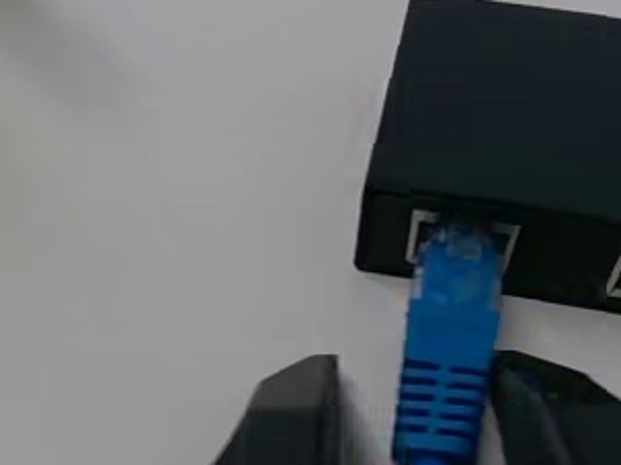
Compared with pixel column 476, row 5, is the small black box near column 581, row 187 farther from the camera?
No
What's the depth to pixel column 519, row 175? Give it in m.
0.105 m
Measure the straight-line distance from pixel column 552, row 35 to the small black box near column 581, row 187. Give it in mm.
30 mm
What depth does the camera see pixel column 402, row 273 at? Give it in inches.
4.7 in
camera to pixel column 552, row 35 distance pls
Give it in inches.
4.9 in
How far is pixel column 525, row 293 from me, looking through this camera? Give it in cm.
11.7 cm
